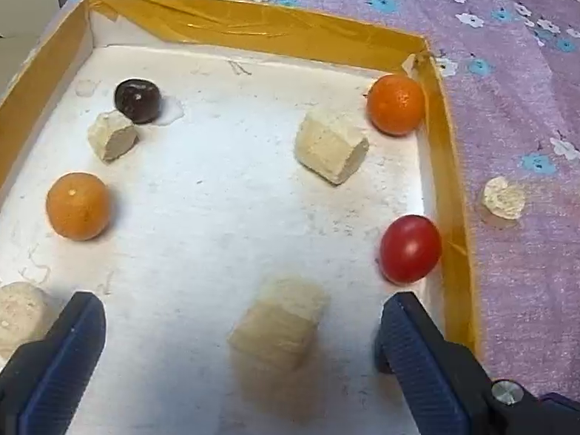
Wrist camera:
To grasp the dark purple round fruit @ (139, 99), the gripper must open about 1.0 inches.
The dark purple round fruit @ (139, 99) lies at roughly 9.7 inches from the camera.
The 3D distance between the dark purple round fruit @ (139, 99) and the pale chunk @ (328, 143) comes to 4.2 inches.
